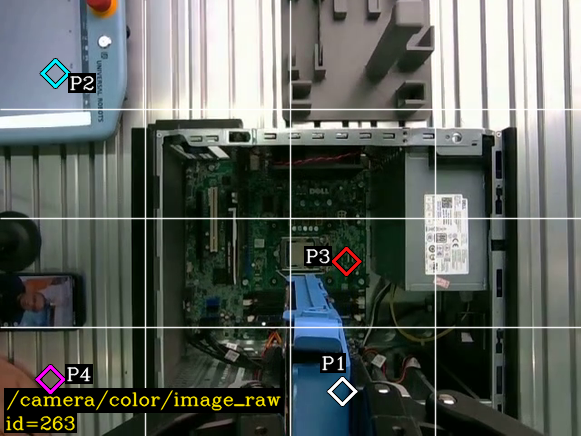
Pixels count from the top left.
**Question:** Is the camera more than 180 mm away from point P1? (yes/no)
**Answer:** no

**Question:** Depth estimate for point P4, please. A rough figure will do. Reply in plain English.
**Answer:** About 499 mm.

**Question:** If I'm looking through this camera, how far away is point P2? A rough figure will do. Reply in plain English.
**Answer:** 469 mm, roughly.

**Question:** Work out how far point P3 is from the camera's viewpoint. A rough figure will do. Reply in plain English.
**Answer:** 486 mm from the camera.

